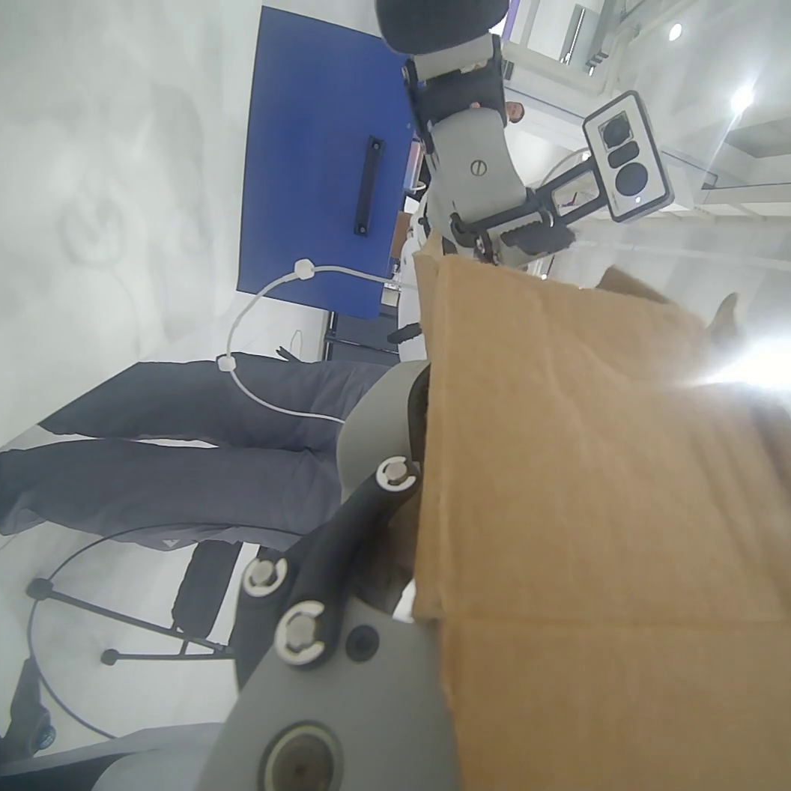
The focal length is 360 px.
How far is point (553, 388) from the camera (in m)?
0.078
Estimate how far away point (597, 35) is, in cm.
506.8
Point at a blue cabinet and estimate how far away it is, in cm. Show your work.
Position in the image: (310, 148)
Edge pixels: (317, 264), (340, 26)
Size in the image = √((340 - 317)² + (264 - 26)²) = 239 px
Real size ≈ 32.9 cm
Distance from the camera = focal length × real size / size in the image = 360 × 32.9 / 239 = 49.6 cm
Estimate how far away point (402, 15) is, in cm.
13.9
